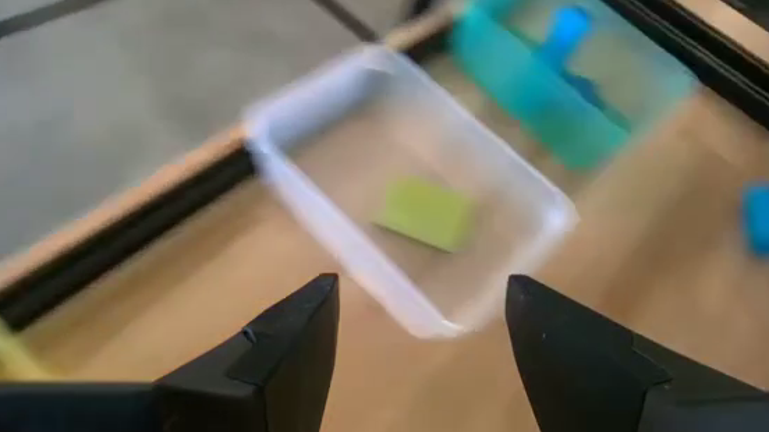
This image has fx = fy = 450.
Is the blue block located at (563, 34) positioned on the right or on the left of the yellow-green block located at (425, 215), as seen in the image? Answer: Right
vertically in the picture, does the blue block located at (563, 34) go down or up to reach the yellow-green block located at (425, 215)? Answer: Down
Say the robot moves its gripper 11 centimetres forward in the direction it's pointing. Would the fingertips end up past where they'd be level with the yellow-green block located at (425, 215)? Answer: No
